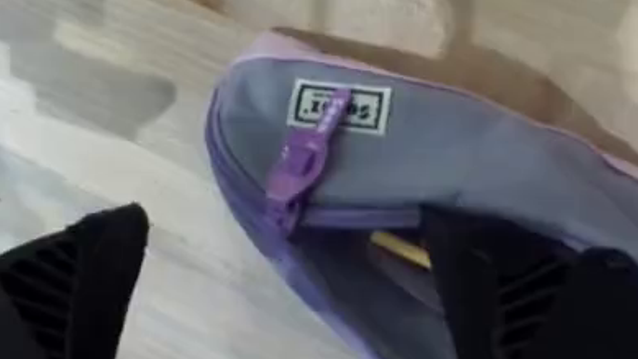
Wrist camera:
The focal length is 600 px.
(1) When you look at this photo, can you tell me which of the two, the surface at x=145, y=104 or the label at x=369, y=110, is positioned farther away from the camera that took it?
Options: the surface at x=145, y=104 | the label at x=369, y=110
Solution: the surface at x=145, y=104
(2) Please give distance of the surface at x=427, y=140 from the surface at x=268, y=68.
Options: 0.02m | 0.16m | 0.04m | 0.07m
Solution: 0.07m
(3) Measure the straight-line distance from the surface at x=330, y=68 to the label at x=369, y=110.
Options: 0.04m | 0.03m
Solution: 0.03m
